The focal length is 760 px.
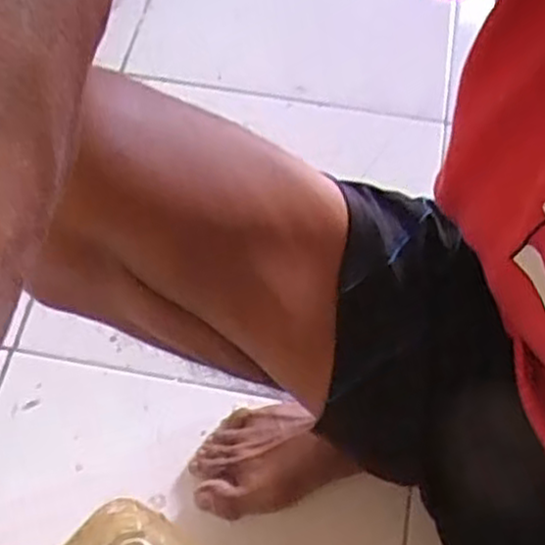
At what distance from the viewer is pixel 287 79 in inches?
39.68

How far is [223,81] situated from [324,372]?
0.599m

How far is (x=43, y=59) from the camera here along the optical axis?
0.132 m

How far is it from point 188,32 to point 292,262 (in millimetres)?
515

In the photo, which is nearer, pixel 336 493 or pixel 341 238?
pixel 341 238

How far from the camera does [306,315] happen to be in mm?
462

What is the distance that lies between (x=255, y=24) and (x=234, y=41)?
3.1cm

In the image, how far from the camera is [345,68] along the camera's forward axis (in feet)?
3.454

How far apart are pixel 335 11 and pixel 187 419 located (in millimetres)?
556

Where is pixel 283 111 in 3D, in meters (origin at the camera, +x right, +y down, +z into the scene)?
(0.013, -0.194, 0.961)

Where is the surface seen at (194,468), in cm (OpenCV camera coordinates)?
(-7.1, 17.9, 68.3)

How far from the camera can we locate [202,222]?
403mm

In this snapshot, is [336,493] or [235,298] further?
[336,493]

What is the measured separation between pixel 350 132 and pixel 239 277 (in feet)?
1.840

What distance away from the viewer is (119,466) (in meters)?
0.677

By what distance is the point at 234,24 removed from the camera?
923 millimetres

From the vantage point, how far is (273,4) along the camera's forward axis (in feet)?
3.062

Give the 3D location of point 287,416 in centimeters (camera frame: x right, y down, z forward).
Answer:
(1.4, 13.1, 68.8)

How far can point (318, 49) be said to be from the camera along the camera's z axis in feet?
3.331

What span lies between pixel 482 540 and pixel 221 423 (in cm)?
26.2

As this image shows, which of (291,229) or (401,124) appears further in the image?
(401,124)

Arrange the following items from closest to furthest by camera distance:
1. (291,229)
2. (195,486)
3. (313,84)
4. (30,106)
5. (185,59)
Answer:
(30,106), (291,229), (195,486), (185,59), (313,84)

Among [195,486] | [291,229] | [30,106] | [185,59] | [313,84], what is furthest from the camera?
[313,84]
